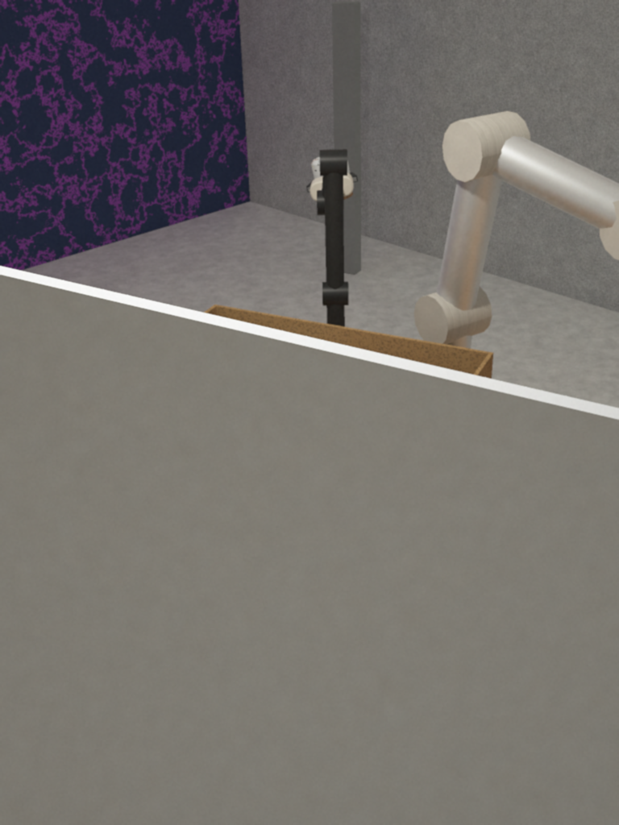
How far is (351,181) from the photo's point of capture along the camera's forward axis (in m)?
2.165

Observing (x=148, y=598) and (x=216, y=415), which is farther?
(x=148, y=598)

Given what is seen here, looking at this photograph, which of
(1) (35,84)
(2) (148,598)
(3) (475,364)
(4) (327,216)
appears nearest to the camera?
(2) (148,598)

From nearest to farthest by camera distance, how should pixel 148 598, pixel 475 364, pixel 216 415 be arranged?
1. pixel 216 415
2. pixel 148 598
3. pixel 475 364

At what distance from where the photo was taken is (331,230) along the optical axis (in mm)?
2010

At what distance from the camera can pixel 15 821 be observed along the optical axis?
6.224 ft

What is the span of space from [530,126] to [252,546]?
3.890 metres

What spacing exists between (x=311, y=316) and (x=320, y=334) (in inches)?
107.64

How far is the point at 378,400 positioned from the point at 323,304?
1133mm

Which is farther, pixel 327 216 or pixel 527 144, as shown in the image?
pixel 327 216

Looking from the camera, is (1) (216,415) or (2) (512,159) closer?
(1) (216,415)

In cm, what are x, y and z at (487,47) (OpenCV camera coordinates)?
(84.5, -173.8, 458.6)

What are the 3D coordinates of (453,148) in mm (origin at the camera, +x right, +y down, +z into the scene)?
(258, -473, 1727)

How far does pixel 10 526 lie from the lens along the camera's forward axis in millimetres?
1433

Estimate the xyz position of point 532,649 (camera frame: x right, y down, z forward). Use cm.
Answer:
(23.3, 24.8, 100.8)

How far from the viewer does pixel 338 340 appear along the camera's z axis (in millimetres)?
1919

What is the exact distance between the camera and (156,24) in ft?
17.601

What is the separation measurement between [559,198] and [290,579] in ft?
2.958

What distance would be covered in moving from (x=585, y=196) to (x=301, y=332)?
23.89 inches

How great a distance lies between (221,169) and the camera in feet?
19.783

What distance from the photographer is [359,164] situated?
485.2 cm

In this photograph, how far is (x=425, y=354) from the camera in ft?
6.051

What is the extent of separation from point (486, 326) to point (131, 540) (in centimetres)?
96.1
